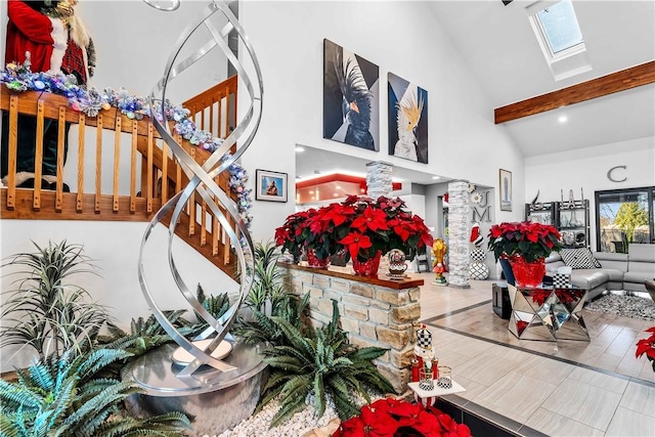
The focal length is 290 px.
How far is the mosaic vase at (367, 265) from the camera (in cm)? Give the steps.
Edges: (351, 261), (380, 261)
True span ≈ 19.9 cm
Apparent span = 380 - 351 = 29 px
Distance from the camera = focal length * true span / apparent span = 290 * 19.9 / 29 = 199.0 cm
